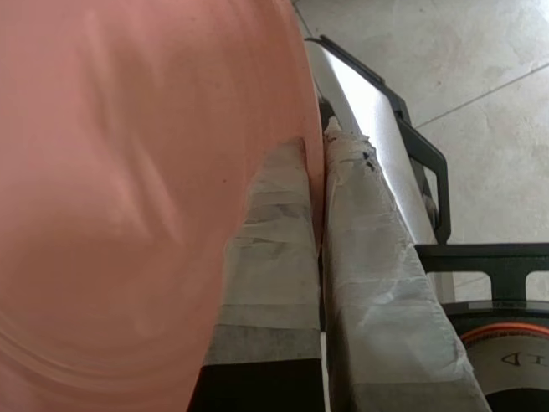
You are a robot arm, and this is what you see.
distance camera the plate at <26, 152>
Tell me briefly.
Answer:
I'd say 189 mm.
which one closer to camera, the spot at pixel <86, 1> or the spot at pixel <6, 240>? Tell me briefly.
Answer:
The spot at pixel <86, 1>, it seems.
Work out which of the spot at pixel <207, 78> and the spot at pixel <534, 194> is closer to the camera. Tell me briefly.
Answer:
The spot at pixel <207, 78>, by the look of it.
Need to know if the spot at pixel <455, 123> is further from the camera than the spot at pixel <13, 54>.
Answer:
Yes
